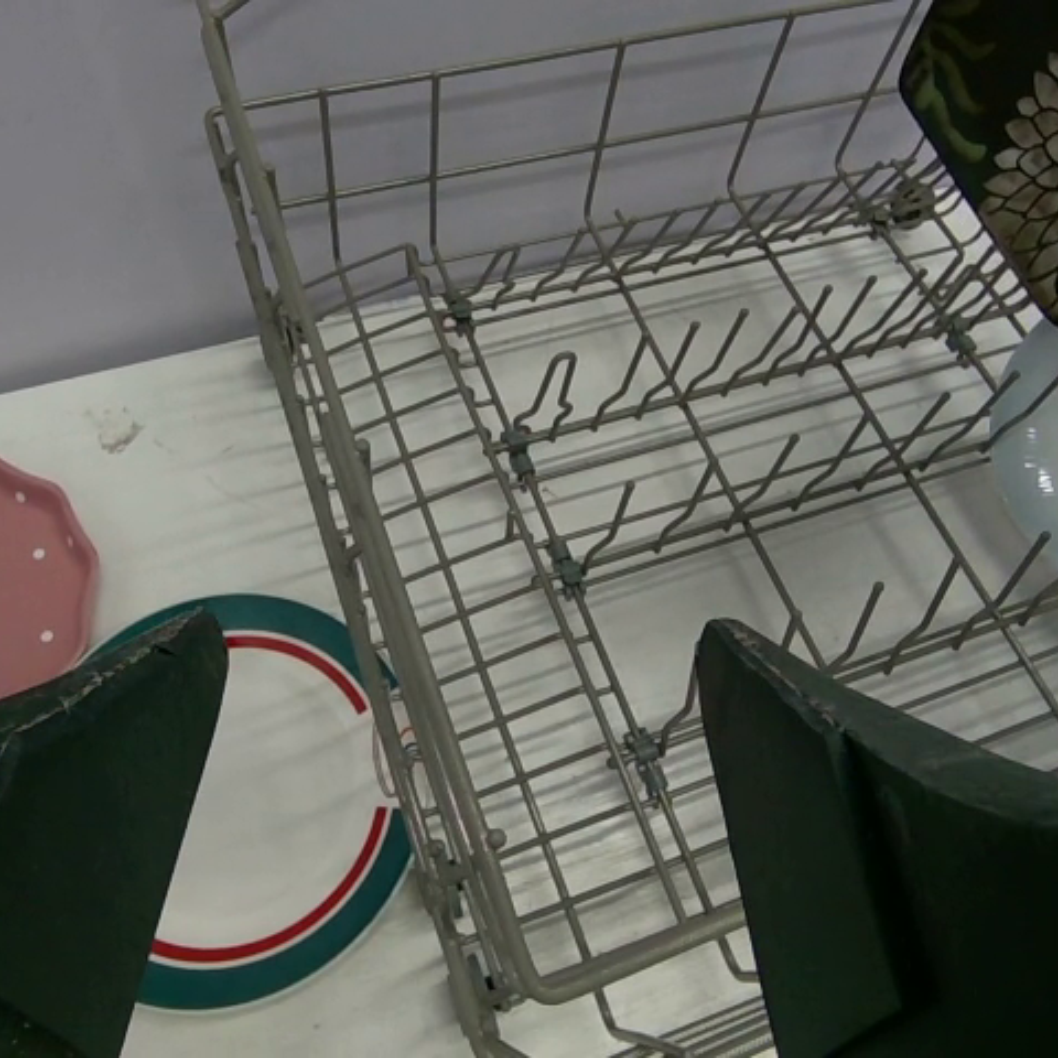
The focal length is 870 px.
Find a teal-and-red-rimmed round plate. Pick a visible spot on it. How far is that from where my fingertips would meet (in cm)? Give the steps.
Where the fingertips would meet: pixel (457, 635), depth ≈ 14.9 cm
Teal-and-red-rimmed round plate: pixel (296, 849), depth ≈ 42.1 cm
Forward = object depth − fingertip depth = 42.1 − 14.9 = 27.2 cm
Right of the fingertips ≈ -8.8 cm
Down from the fingertips ≈ 13.6 cm
Distance = √(forward² + right² + down²) = √(27.2² + (-8.8)² + 13.6²) = 31.7 cm
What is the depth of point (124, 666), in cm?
11.5
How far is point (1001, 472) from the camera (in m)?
0.51
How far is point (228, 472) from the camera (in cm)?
52.2
